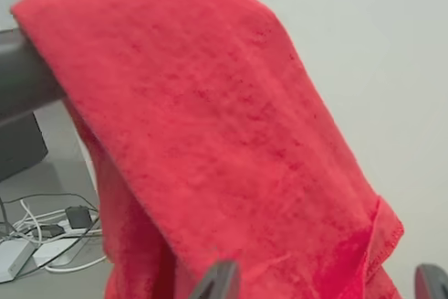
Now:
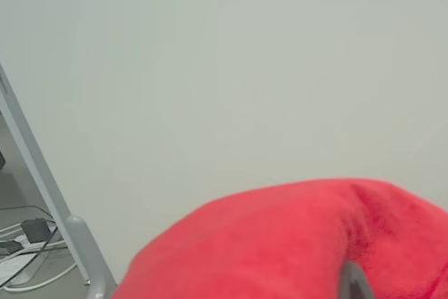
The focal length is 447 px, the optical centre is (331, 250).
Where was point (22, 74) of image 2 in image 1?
hidden
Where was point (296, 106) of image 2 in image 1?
[346, 118]
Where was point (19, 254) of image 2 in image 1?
[61, 238]
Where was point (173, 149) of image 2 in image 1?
hidden
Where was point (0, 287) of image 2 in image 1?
[42, 266]
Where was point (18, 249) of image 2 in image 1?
[60, 232]
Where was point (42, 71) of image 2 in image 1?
hidden
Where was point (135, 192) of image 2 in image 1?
hidden
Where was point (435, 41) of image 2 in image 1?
out of view
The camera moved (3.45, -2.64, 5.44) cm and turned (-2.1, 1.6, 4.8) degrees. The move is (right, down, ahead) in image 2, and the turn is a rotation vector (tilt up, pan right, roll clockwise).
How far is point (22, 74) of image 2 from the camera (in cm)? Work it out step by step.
In image 1: hidden, so can't triangulate
Depth ~ 68.6 cm
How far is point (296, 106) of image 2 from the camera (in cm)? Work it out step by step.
In image 1: (346, 118)
Lens distortion: small
Without the rotation = (346, 118) rotated by (2.1, -1.6, -4.8) degrees = (322, 100)
Disparity in x = 322 - 296 = 26 px
Pixels from centre = 322 - 331 = -9 px
Depth = (focal length * move right - pixels from centre * move ahead) / disparity = (447 * 3.45 - (-9) * 5.44) / 26 = (1542.15 - (-48.96)) / 26 = 1591.11 / 26 = 61.2 cm
